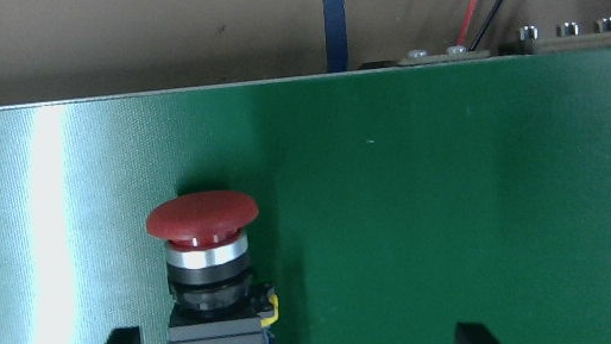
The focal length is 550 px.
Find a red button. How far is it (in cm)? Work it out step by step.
Position in the image: (197, 220)
Edges: (146, 226), (257, 214)
Span in the image = sqrt((257 - 146)^2 + (226 - 214)^2) = 112 px
True span ≈ 3.8 cm
Depth = focal length * true span / span in the image = 550 * 3.8 / 112 = 18.7 cm
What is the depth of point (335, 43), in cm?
26.8
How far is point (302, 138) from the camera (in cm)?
20.5
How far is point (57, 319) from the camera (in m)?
0.219
